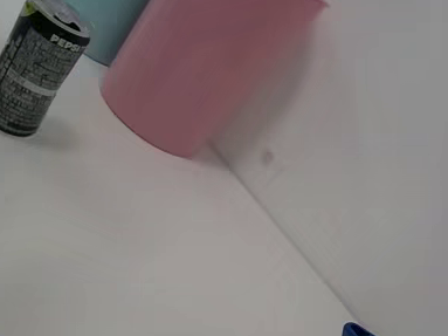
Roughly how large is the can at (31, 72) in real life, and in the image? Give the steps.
Actual size ≈ 11.0 cm
Edges: (2, 131), (65, 4)
Size in the image = √((65 − 2)² + (131 − 4)²) = 142 px
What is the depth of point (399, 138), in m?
0.489
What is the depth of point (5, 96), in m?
0.348
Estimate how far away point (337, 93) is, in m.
0.525
